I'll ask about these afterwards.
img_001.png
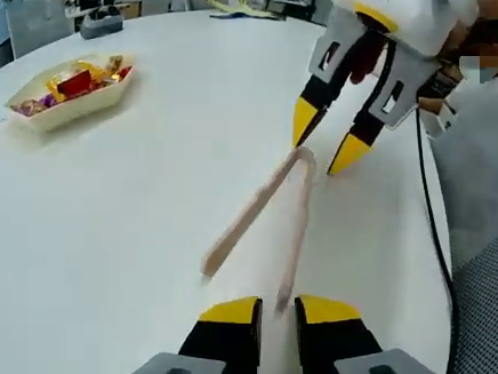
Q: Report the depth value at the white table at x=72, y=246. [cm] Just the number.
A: 12.5
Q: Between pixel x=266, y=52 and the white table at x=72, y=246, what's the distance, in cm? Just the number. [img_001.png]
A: 52.1
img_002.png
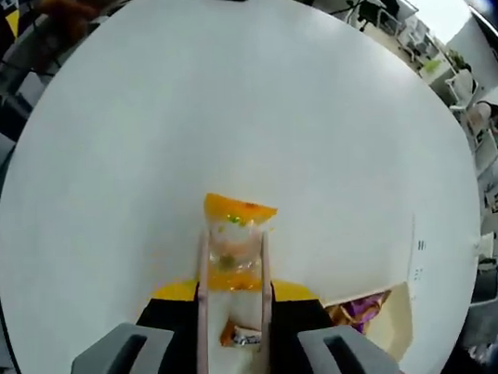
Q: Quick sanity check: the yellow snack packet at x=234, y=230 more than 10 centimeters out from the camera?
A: yes
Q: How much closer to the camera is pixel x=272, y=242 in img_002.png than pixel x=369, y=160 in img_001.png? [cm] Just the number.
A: 8.1
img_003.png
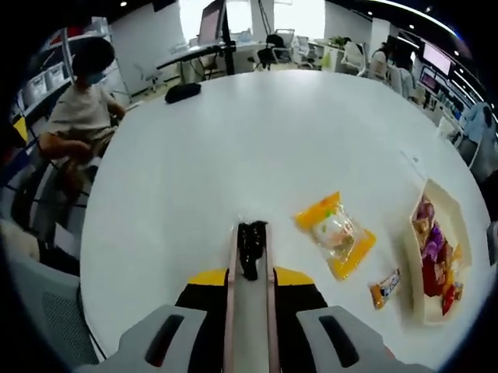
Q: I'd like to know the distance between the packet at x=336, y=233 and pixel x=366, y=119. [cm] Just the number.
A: 28.6
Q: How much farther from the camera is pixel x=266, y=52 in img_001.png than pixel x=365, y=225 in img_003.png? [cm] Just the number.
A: 34.6
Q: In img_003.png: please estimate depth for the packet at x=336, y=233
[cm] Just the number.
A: 12.8
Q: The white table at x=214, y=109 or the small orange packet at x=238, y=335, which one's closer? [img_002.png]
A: small orange packet
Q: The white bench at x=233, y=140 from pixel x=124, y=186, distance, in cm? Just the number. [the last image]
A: 17.8
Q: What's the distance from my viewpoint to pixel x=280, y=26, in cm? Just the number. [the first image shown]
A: 90.2
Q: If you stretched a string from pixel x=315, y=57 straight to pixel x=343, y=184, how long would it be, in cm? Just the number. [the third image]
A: 440.9
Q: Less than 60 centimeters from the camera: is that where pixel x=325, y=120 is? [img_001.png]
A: yes
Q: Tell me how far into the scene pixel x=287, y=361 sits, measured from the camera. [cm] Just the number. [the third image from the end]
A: 10.0
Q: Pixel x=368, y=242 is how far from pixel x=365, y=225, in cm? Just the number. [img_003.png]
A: 2.5
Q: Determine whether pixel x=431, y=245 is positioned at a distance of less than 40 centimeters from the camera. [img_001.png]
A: yes
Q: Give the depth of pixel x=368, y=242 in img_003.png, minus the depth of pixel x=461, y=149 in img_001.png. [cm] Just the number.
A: -13.3
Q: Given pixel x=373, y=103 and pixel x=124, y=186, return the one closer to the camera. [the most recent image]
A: pixel x=124, y=186
